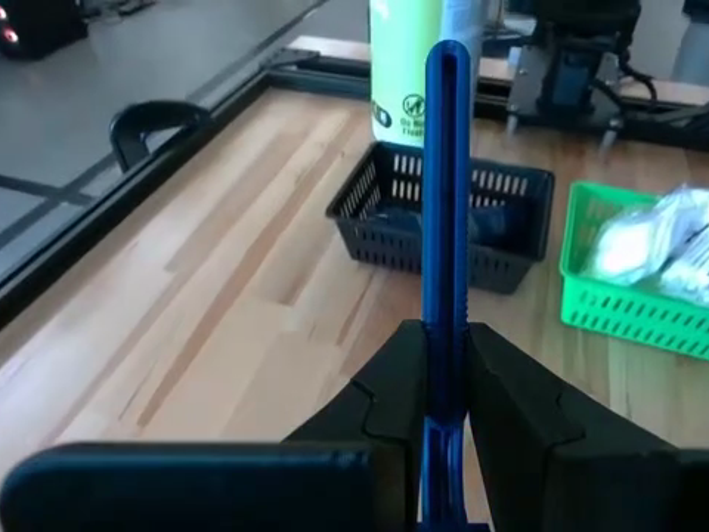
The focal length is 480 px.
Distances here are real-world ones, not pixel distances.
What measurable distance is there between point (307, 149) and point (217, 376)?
0.926 ft

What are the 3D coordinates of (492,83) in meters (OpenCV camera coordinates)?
(0.174, -0.230, 0.589)

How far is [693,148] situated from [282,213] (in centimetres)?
44.8

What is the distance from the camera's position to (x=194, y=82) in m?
2.800

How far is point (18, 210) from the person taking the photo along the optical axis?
6.410 ft

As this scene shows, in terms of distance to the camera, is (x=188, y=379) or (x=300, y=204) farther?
(x=300, y=204)

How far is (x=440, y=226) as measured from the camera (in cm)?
10.3

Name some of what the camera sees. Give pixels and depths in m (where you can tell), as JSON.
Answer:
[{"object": "black mesh basket", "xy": [501, 266]}, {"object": "pale green bottle", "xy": [405, 67], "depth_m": 0.441}]

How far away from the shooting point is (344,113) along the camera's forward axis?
0.579 meters

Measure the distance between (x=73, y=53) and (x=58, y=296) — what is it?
346.4cm

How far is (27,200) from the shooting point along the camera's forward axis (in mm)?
2003

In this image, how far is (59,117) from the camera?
2.534 m

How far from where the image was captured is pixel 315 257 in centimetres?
39.4

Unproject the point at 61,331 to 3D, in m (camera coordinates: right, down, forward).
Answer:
(-0.203, 0.046, 0.351)

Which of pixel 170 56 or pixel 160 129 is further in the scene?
pixel 170 56

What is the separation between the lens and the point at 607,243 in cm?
29.6

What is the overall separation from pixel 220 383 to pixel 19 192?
217.5 centimetres
